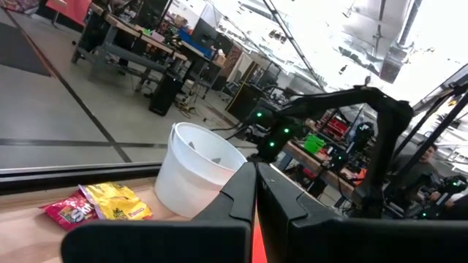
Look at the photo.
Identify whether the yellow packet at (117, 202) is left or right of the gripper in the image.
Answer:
Left.
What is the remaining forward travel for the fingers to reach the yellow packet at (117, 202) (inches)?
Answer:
Around 6.7in.
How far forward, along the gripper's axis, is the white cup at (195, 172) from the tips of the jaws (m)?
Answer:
Around 0.216m.
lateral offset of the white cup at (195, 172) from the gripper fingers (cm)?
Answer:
7.1cm to the left.
